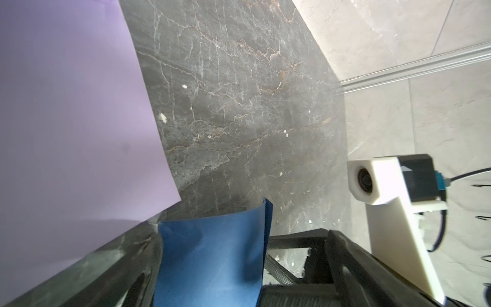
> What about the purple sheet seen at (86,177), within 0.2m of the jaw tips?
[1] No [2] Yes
[2] Yes
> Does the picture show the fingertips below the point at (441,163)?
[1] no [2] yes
[2] yes
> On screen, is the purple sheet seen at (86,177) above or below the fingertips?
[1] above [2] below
[1] above
